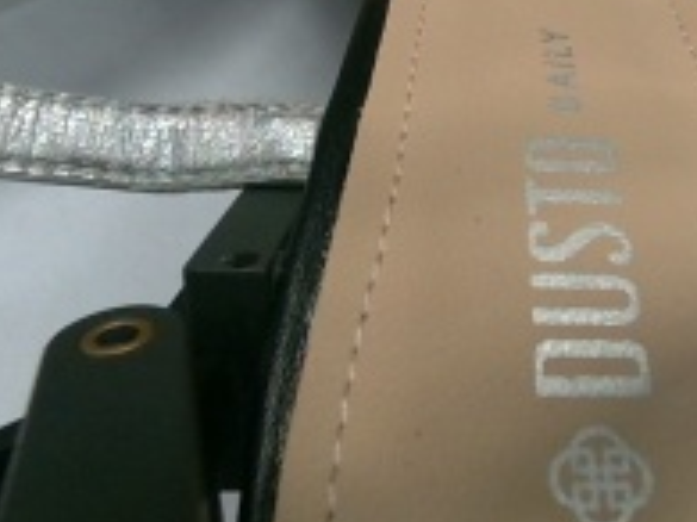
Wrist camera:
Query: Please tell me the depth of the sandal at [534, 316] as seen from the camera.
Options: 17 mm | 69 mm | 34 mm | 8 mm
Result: 69 mm
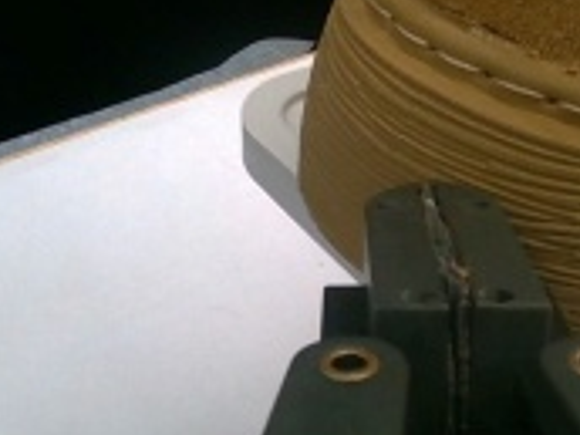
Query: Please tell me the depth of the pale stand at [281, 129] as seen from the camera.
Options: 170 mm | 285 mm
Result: 170 mm
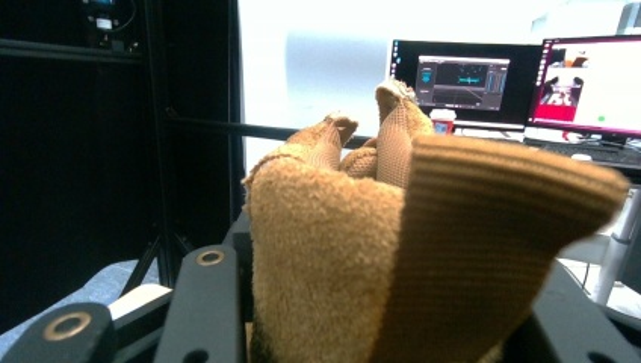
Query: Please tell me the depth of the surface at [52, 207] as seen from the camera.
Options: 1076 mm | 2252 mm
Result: 1076 mm
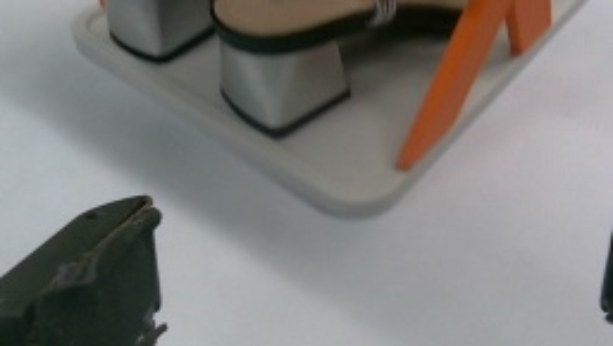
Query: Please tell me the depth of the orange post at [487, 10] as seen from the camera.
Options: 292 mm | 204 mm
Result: 204 mm
